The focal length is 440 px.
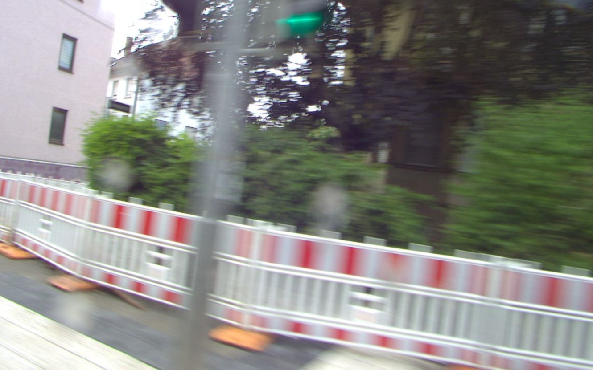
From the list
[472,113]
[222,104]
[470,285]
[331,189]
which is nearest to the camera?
[222,104]

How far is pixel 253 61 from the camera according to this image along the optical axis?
2.44 meters

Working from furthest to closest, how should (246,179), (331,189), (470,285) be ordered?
(246,179)
(331,189)
(470,285)

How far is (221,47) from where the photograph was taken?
254 cm

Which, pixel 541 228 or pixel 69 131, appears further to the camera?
pixel 69 131

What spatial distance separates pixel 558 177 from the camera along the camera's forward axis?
4.70m

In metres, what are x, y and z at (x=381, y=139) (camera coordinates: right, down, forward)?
(1.37, -0.73, 7.45)

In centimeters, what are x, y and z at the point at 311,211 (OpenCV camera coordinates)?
(18, 34, 592)

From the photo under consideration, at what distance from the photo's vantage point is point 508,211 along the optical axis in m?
4.90

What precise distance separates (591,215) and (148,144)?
6.50 meters

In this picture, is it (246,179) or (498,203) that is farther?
(246,179)

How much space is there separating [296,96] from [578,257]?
6755mm

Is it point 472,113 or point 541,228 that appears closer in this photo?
point 541,228

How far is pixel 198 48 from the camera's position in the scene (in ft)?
8.52

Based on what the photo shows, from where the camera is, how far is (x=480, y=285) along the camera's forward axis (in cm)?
410

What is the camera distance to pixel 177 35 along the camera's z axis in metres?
2.53

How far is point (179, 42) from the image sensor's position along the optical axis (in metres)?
2.60

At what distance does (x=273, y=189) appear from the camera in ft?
20.0

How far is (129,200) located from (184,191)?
1.36 m

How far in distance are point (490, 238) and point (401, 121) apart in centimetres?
222

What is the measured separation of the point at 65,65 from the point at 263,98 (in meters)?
14.6

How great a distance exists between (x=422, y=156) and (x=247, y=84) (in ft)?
30.8

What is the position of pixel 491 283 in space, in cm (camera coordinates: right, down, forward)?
(171, 84, 414)
